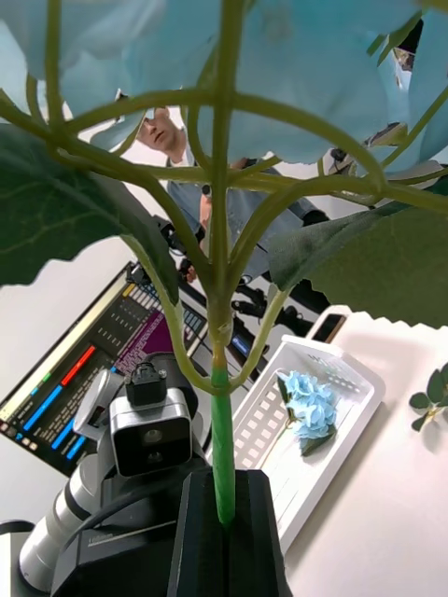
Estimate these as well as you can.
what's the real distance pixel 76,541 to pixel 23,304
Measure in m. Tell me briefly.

Around 1.91 metres.

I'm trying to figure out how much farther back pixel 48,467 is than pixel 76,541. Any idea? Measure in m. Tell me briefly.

About 1.51 metres further away.

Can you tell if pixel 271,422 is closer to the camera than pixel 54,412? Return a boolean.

True

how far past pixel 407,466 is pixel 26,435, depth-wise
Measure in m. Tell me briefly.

About 1.21 metres.

